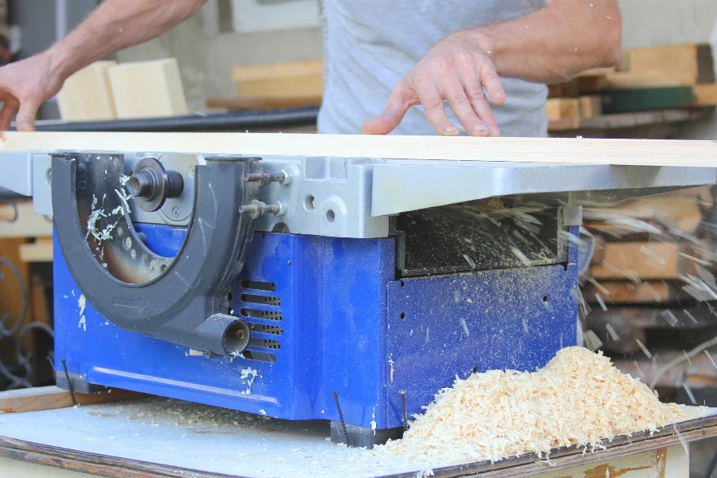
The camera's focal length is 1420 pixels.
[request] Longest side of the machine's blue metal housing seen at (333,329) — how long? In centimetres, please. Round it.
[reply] ~53 centimetres
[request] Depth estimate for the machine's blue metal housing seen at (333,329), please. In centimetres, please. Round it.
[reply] ~142 centimetres
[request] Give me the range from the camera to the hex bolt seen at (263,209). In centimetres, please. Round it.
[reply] ~141 centimetres
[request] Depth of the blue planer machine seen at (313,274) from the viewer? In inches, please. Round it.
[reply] ~56 inches
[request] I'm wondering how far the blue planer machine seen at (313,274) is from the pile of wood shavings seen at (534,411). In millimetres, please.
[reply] ~258 millimetres
